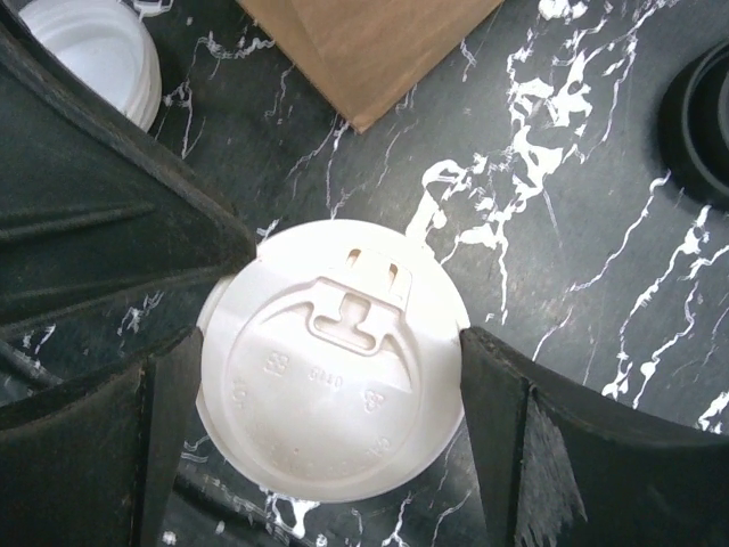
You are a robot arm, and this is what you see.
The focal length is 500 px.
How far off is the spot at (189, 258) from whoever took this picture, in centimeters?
13.7
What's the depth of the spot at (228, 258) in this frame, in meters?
0.144
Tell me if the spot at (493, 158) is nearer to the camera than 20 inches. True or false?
true
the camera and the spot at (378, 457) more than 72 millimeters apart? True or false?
true
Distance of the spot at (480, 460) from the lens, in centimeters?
12.7
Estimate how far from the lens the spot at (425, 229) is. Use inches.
10.5
